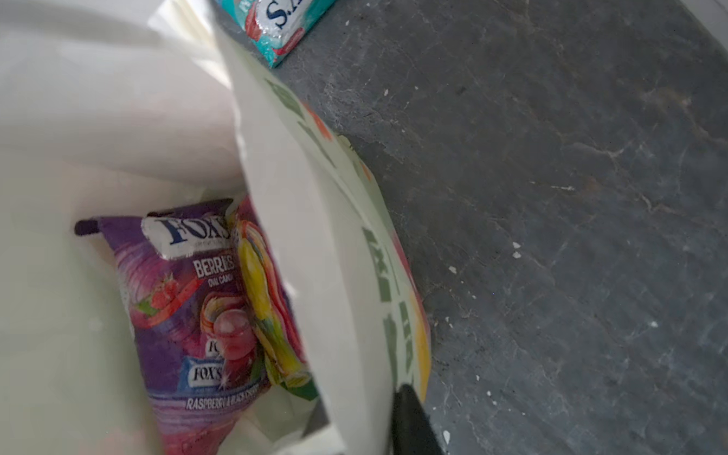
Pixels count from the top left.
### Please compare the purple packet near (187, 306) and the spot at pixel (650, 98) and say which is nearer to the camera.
It looks like the purple packet near (187, 306) is nearer.

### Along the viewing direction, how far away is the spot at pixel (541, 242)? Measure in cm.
Roughly 28.5 cm.

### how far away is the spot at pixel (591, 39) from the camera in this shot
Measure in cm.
The depth is 27.5 cm.

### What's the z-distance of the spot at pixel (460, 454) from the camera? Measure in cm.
Depth: 29.8 cm.

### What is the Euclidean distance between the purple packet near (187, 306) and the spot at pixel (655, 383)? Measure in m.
Just about 0.321 m.

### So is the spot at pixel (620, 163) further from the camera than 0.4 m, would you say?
No.

